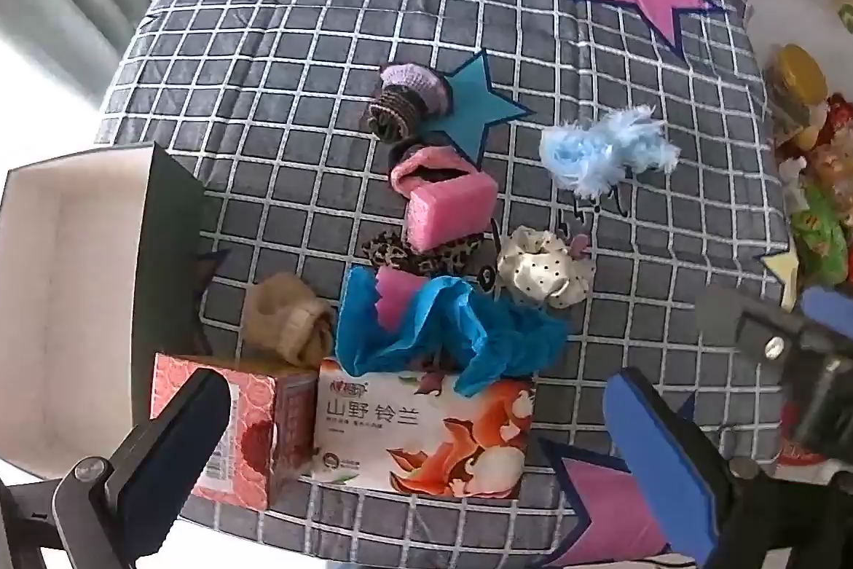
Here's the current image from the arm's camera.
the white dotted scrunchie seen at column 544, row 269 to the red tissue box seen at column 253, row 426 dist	8.7 inches
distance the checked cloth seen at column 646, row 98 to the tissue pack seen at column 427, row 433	15.4 inches
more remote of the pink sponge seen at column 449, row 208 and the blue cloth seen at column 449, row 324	The pink sponge
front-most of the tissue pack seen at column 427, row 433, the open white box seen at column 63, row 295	The tissue pack
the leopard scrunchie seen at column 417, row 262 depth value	13.0 inches
